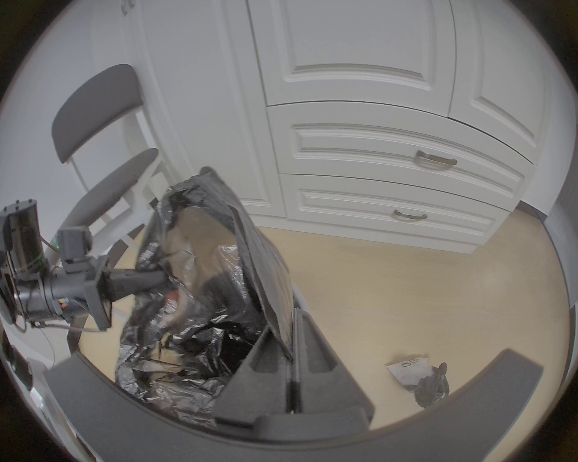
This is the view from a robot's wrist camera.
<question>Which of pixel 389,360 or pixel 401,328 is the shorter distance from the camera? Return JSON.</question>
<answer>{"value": "pixel 389,360"}</answer>
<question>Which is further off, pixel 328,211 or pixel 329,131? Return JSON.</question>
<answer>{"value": "pixel 328,211"}</answer>
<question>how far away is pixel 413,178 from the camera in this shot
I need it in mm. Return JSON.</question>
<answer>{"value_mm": 314}</answer>
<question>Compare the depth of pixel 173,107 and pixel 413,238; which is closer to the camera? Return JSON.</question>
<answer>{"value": "pixel 173,107"}</answer>
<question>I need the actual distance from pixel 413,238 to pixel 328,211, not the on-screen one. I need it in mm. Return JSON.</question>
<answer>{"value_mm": 331}</answer>
